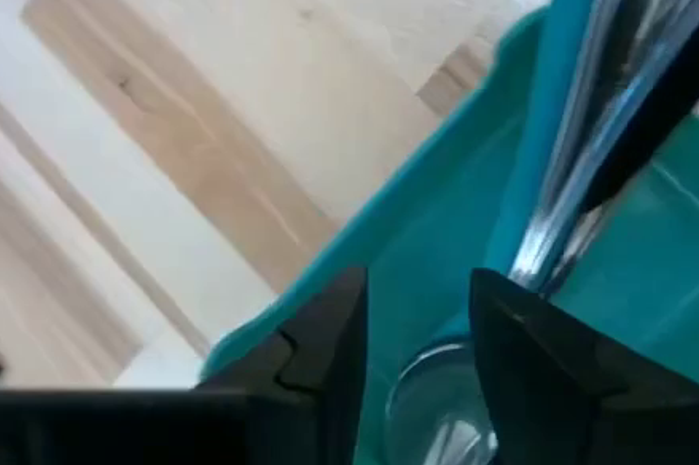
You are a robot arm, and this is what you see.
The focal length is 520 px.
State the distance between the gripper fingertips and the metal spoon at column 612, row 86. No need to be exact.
About 0.06 meters from the metal spoon at column 612, row 86.
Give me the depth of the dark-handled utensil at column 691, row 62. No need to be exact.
I'd estimate 0.10 meters.
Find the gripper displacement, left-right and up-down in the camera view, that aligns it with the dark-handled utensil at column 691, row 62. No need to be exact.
Just 0.05 meters to the right and 0.05 meters up.
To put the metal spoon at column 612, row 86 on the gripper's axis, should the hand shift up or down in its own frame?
In gripper coordinates, pointing straight at the metal spoon at column 612, row 86 requires the gripper to move up.
